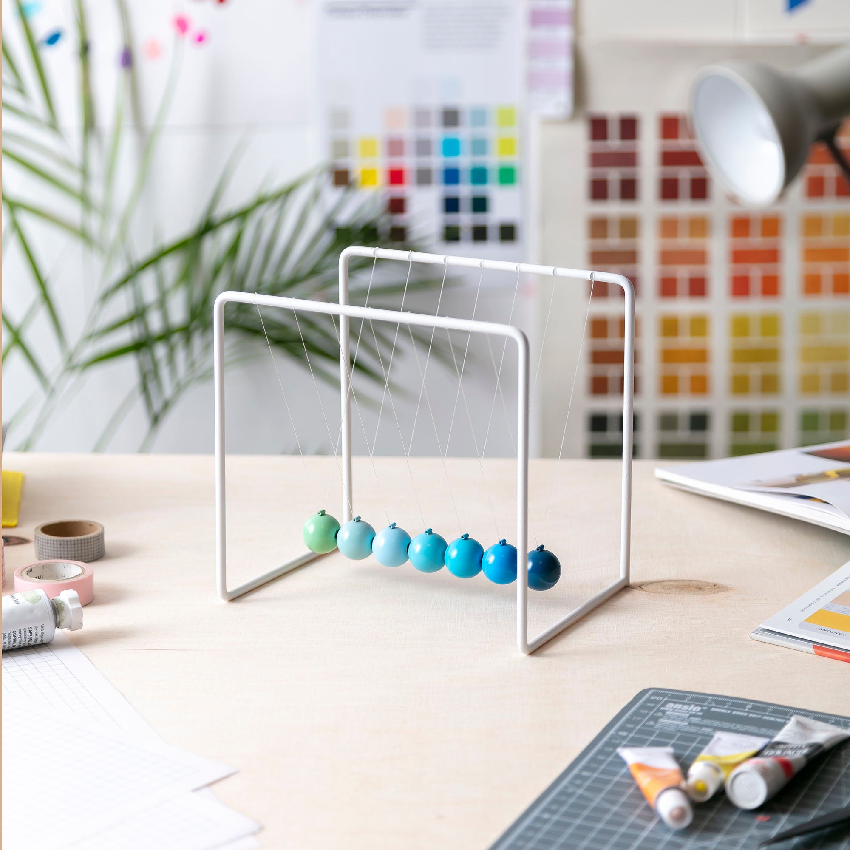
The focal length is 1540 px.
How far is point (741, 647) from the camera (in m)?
0.889
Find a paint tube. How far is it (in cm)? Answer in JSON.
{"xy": [719, 762], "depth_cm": 74.8}
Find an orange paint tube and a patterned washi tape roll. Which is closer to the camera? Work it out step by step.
Orange paint tube: pixel (660, 783), depth ~ 73.3 cm
Patterned washi tape roll: pixel (57, 579), depth ~ 98.6 cm
Compare the depths: 73.3 < 98.6
Answer: orange paint tube
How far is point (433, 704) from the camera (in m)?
0.827
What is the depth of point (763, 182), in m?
1.293
